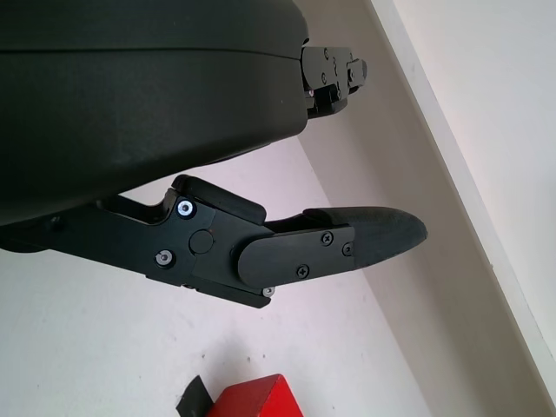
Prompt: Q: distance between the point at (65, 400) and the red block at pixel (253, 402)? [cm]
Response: Around 9.4 centimeters, point to point.

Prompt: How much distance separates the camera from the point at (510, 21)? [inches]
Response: Its depth is about 17.9 inches.

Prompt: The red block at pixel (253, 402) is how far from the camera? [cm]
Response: 19.0 centimeters.

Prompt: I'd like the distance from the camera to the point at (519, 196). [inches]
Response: The camera is 20.2 inches from the point at (519, 196).

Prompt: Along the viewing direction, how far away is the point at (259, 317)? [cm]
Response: It's roughly 27.4 centimeters from the lens.

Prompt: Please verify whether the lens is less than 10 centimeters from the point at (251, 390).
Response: No

